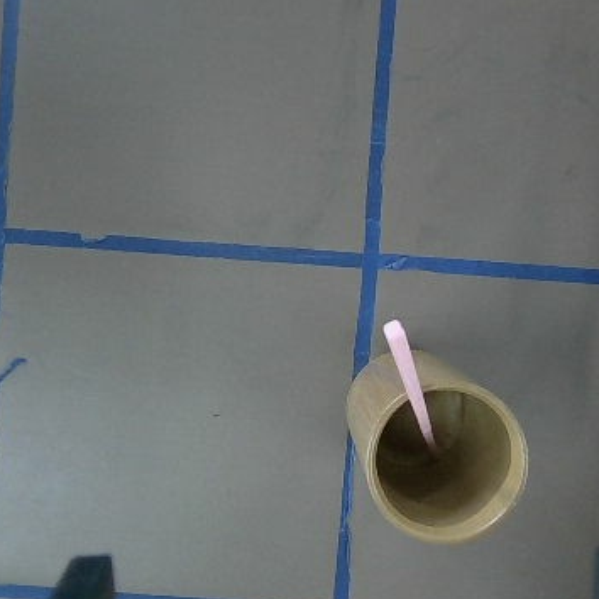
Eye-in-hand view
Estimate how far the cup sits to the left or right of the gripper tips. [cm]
7.4cm to the right
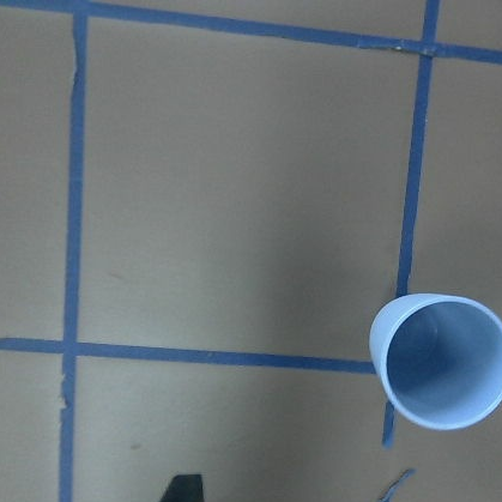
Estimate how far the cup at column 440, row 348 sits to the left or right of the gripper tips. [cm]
7.2cm to the right
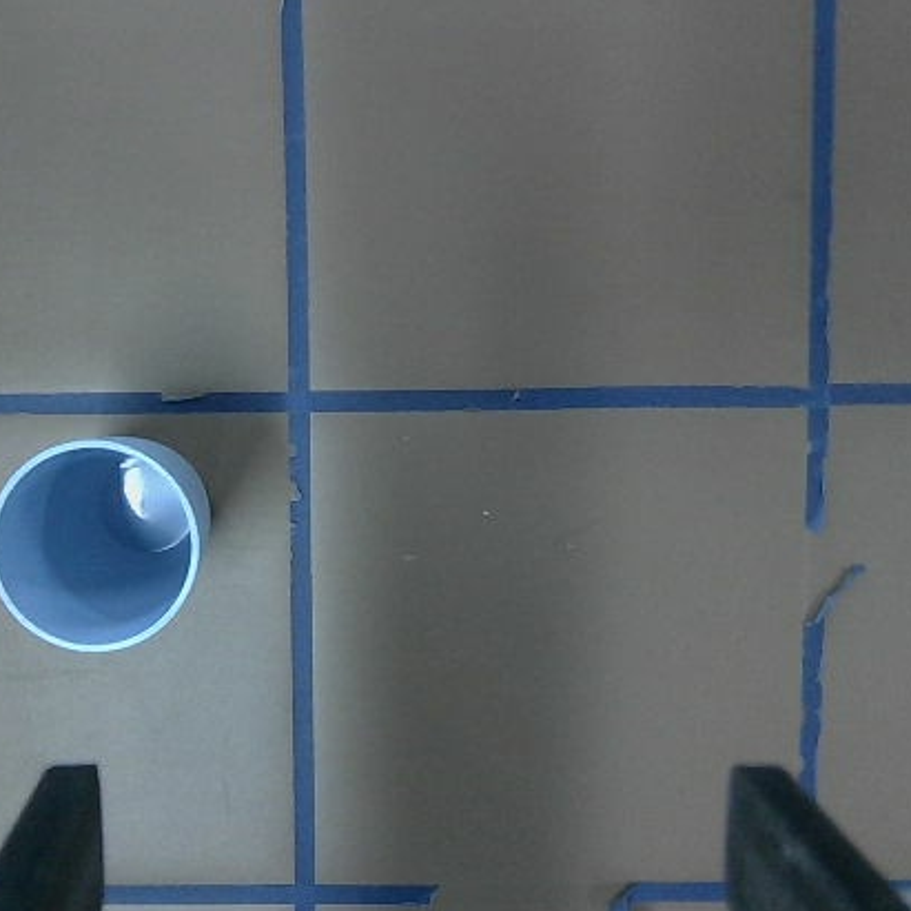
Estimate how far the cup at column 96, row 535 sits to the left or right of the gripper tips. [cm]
12.1cm to the left
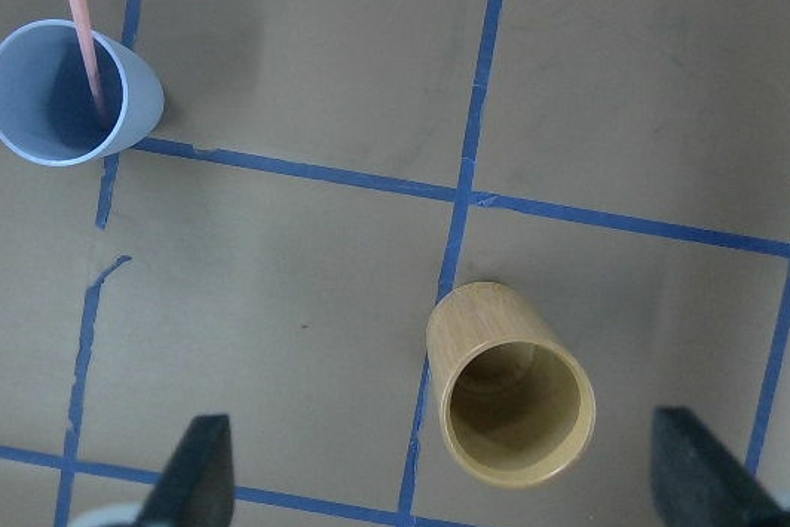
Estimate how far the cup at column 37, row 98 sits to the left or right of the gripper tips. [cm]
22.5cm to the left
